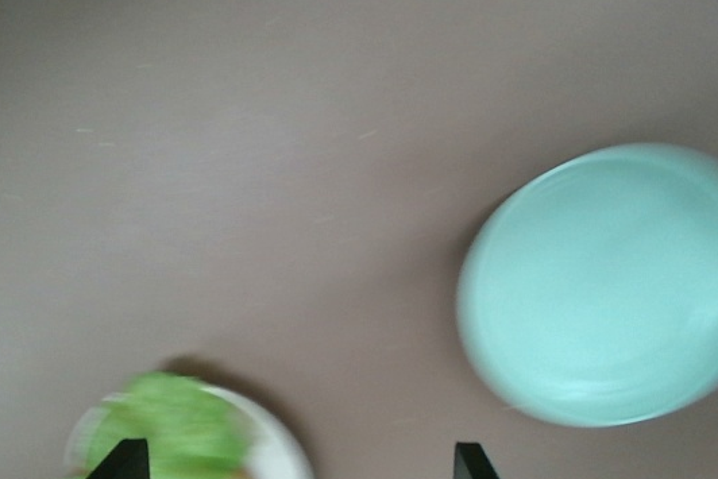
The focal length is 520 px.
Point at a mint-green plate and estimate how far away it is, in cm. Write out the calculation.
Location: (616, 288)
Opposite edges: (614, 147), (614, 424)
Span in pixels = 424 - 147 = 277 px
Physical span ≈ 19.9 cm
Depth = focal length · physical span / span in pixels = 520 · 19.9 / 277 = 37.4 cm
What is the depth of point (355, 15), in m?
0.353
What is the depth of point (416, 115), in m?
0.365
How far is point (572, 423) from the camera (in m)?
0.381
